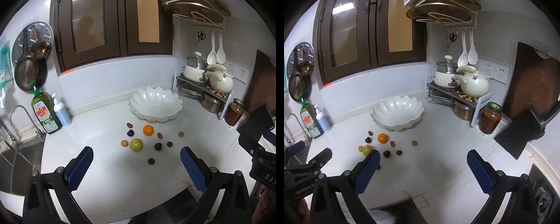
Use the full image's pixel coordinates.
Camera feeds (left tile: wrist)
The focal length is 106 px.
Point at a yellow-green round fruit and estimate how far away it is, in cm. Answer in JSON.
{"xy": [136, 144], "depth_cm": 35.4}
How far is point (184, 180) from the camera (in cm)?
26.9
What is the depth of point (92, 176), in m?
0.291
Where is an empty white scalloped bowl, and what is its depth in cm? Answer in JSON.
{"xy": [155, 105], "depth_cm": 58.6}
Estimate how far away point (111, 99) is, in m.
0.611
